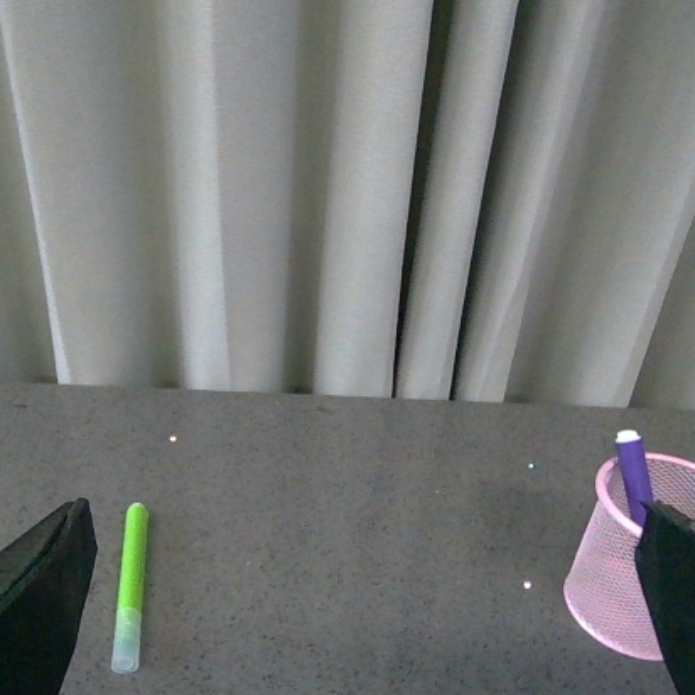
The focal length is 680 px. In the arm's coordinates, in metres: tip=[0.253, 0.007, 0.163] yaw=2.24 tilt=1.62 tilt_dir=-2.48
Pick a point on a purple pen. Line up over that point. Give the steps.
Purple pen: at (630, 444)
Spot straight below the gripper: below the image
Error right in the image ≈ 0.199 m
Error up in the image ≈ 0.265 m
Image right, in the arm's axes = (cos(yaw), sin(yaw)) = (cos(2.24), sin(2.24)) = (-0.620, 0.784)
Image up, in the arm's axes = (-sin(yaw), cos(yaw)) = (-0.784, -0.620)
Move = error right × image right + error up × image up = 0.199 × (-0.620, 0.784) + 0.265 × (-0.784, -0.620) = (-0.331, -0.008) m
Goal = tip + move = (0.253, 0.007) + (-0.331, -0.008) = (-0.078, -0.001) m
Distance to move = √((-0.331)² + (-0.008)²) = 0.331 m
Lined up to begin with (within 0.02 m)? 0.331 ≥ 0.02, so no
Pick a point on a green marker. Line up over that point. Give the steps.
Green marker: at (132, 576)
Spot straight below the gripper: below the image
Error right in the image ≈ -0.109 m
Error up in the image ≈ 0.253 m
Image right, in the arm's axes = (cos(yaw), sin(yaw)) = (cos(2.24), sin(2.24)) = (-0.620, 0.784)
Image up, in the arm's axes = (-sin(yaw), cos(yaw)) = (-0.784, -0.620)
Move = error right × image right + error up × image up = -0.109 × (-0.620, 0.784) + 0.253 × (-0.784, -0.620) = (-0.131, -0.242) m
Goal = tip + move = (0.253, 0.007) + (-0.131, -0.242) = (0.122, -0.235) m
Distance to move = √((-0.131)² + (-0.242)²) = 0.275 m
Lined up to begin with (within 0.02 m)? 0.275 ≥ 0.02, so no
